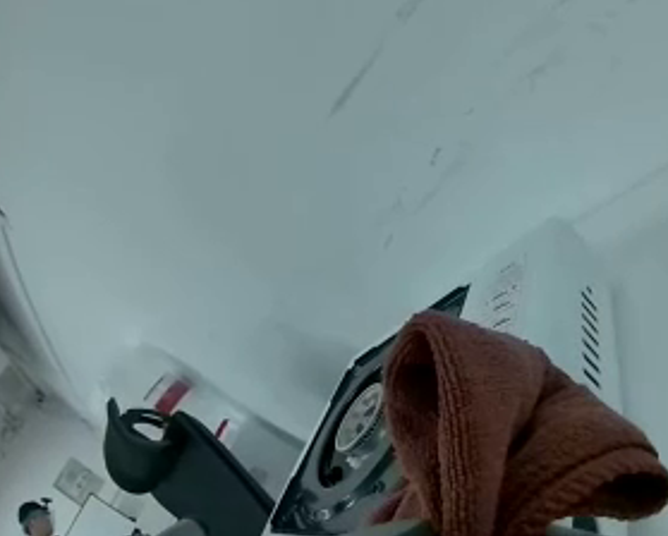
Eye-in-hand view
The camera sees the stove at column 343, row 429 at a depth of 0.323 m.
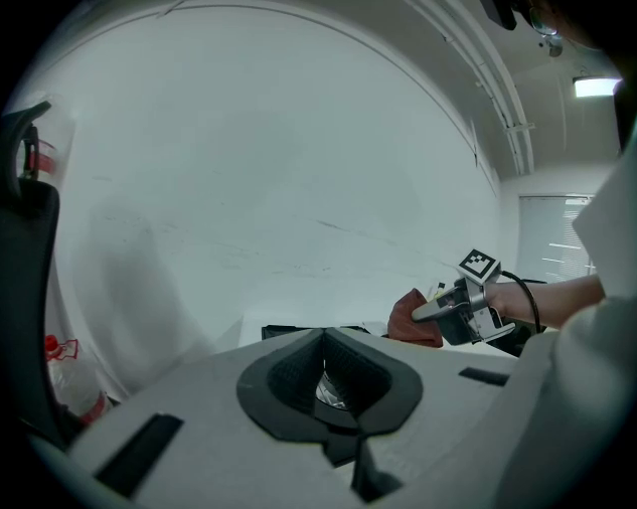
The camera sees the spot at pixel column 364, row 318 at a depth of 0.551 m.
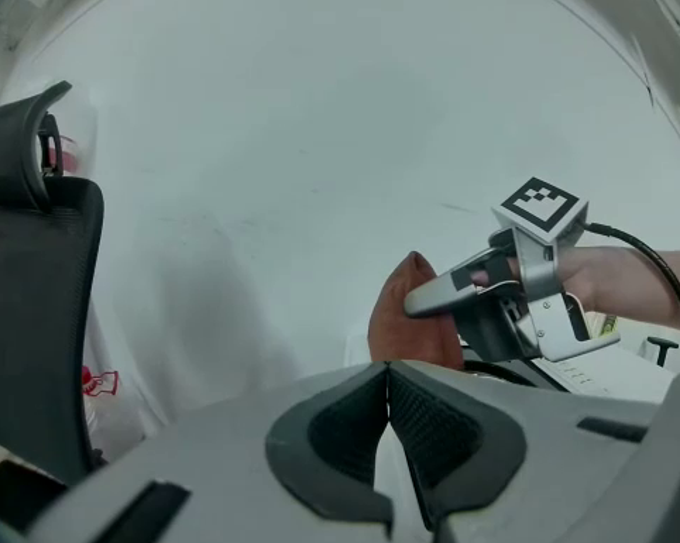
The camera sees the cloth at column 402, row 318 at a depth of 0.199 m.
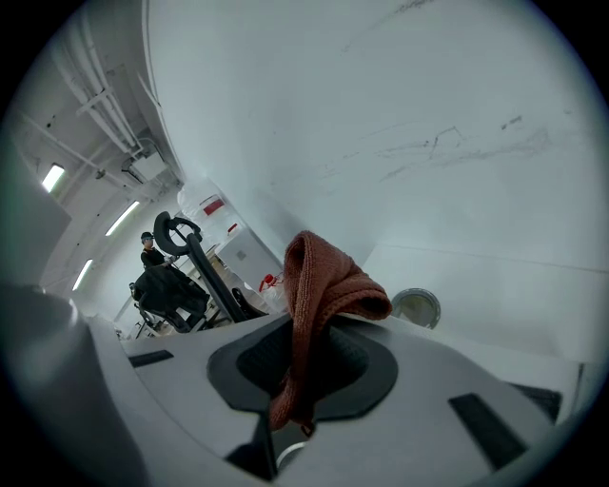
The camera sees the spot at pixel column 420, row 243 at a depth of 0.203 m.
